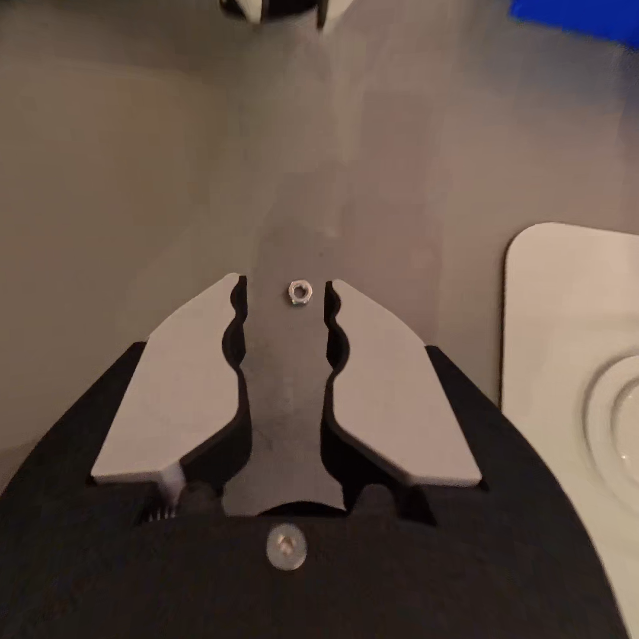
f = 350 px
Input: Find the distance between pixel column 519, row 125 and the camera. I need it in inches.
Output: 9 inches
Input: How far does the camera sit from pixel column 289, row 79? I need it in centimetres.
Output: 22 centimetres
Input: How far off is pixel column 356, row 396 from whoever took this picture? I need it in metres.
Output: 0.08 metres
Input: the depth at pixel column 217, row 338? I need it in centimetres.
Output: 9 centimetres
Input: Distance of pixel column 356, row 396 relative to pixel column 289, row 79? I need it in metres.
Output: 0.23 metres
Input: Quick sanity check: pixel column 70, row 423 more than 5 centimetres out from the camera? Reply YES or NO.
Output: YES
